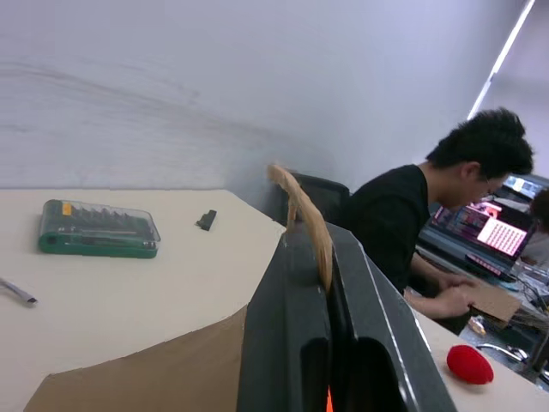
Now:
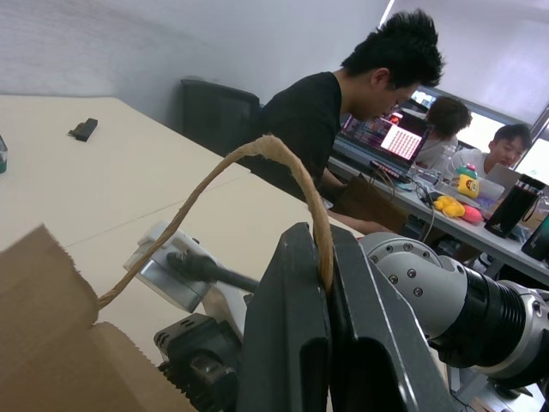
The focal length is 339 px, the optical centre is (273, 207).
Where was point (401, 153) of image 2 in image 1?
[502, 247]
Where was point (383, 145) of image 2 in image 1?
[479, 238]
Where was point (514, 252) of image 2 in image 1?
out of view
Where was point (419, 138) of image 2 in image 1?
[524, 233]
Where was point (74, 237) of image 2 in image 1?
[203, 318]
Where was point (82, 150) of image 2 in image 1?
[205, 239]
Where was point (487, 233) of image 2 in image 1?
out of view
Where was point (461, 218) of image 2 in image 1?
out of view
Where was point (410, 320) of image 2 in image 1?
on the gripper
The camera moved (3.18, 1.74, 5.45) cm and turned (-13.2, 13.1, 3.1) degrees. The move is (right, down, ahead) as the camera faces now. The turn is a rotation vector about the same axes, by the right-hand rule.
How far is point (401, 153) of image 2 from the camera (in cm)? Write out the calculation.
Match in image 1: (502, 247)
Lens distortion: small
Corrected for the turn = (502, 247) rotated by (13.2, -13.1, -3.1) degrees = (403, 159)
Disparity in y = 159 - 153 = 6 px, too small to triangulate
Estimated depth ≈ 112.4 cm
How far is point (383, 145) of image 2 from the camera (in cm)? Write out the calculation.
Match in image 1: (479, 238)
Lens distortion: small
Corrected for the turn = (479, 238) rotated by (13.2, -13.1, -3.1) degrees = (385, 152)
Disparity in y = 152 - 145 = 7 px, too small to triangulate
Estimated depth ≈ 115.3 cm
